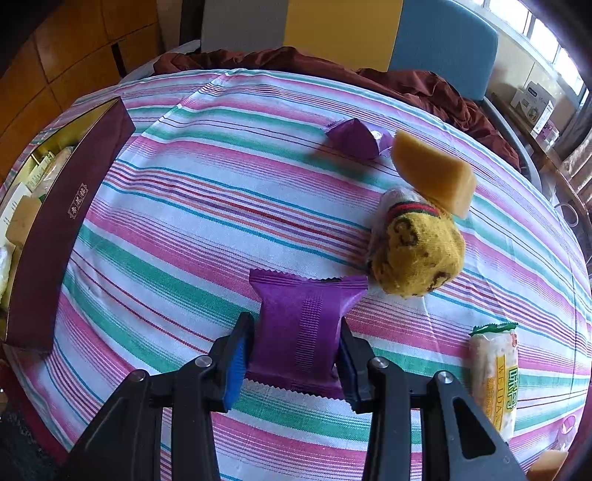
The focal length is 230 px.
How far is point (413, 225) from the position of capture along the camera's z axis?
99 millimetres

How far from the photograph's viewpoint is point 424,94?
0.310 meters

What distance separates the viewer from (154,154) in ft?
0.595

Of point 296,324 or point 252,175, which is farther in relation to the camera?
point 252,175

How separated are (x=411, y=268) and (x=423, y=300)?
4.8 centimetres

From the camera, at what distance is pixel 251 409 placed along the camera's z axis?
0.099 m

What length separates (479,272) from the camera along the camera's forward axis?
142 mm

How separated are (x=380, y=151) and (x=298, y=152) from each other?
0.069m

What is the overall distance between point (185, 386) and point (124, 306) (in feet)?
0.293

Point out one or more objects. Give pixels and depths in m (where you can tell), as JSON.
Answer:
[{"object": "yellow rolled sock", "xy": [418, 255], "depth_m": 0.097}, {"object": "purple snack packet", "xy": [302, 329], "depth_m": 0.091}, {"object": "orange sponge block", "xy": [435, 173], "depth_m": 0.112}, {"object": "wrapped cracker pack", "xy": [494, 374]}]

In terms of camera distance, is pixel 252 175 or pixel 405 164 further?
pixel 252 175

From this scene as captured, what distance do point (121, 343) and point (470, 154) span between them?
0.414 metres

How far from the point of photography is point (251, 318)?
0.363ft

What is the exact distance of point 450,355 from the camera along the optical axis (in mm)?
115

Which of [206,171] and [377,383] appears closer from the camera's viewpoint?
[377,383]

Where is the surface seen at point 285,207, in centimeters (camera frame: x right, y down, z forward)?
(-0.4, -3.4, 15.3)

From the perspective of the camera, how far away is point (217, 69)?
0.911 ft

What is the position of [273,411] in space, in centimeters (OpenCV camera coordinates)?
(-0.9, 8.1, 10.0)
